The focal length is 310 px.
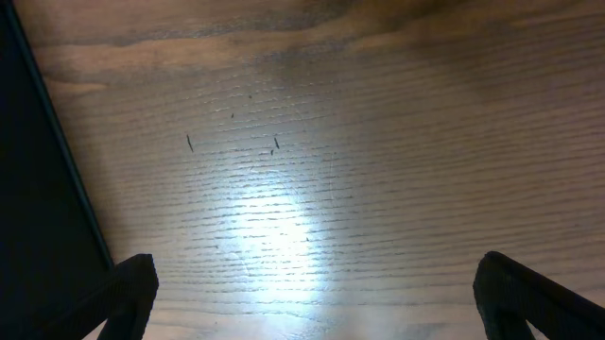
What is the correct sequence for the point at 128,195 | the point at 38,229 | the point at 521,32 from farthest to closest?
1. the point at 128,195
2. the point at 38,229
3. the point at 521,32

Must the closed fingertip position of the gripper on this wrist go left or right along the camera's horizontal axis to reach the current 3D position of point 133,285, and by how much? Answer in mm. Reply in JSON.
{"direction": "left", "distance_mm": 46}

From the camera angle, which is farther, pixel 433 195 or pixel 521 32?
pixel 433 195

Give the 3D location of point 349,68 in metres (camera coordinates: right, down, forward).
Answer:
(0.025, -0.052, 0.157)

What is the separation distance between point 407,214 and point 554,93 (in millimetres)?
95

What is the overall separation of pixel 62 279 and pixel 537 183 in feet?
0.898

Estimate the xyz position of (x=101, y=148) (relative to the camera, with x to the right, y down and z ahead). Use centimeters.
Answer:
(-12.1, -1.2, 18.7)

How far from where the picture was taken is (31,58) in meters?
0.171

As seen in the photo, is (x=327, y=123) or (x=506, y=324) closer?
(x=506, y=324)

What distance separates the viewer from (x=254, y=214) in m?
0.192

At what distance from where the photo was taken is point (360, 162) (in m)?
0.174

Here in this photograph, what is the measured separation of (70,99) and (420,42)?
0.646ft

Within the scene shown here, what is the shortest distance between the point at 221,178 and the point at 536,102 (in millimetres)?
175

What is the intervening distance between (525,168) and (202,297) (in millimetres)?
219

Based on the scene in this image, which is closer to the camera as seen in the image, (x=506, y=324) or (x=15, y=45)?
(x=506, y=324)

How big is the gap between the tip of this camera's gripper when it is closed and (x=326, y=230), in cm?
9.7

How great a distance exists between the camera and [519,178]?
6.60 inches

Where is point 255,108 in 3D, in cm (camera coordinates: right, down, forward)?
(-2.4, -3.3, 16.9)

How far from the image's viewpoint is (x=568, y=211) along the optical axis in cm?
17.1

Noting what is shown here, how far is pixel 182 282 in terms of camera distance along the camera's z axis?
0.216 meters

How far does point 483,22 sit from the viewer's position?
0.474ft

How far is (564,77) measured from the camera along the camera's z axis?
14.9cm

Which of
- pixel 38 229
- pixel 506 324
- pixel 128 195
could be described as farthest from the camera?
pixel 128 195

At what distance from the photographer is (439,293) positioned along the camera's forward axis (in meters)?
0.198

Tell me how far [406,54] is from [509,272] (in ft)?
0.376

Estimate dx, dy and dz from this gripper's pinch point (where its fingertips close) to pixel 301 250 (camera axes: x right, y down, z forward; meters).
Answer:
(0.001, 0.018, 0.102)

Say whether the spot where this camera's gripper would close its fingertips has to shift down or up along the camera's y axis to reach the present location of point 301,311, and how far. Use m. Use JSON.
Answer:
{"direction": "down", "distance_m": 0.065}
